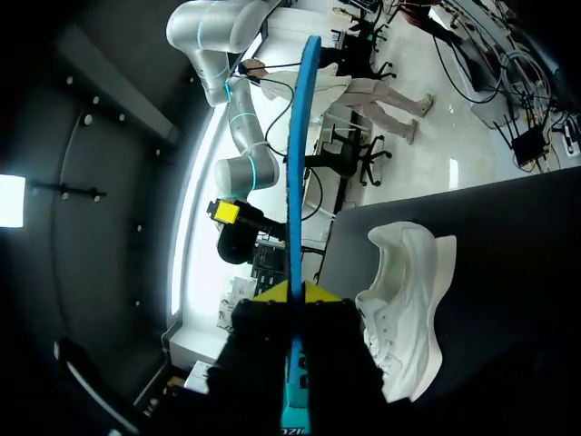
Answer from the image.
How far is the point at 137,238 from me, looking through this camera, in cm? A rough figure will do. 250
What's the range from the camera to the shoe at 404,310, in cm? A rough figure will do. 16
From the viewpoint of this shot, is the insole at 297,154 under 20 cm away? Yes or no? yes
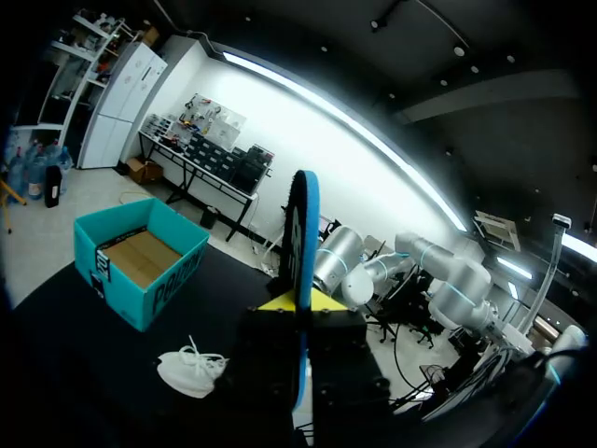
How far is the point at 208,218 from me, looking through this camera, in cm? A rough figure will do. 267
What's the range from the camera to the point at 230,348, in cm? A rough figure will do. 44
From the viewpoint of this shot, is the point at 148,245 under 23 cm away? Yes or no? no
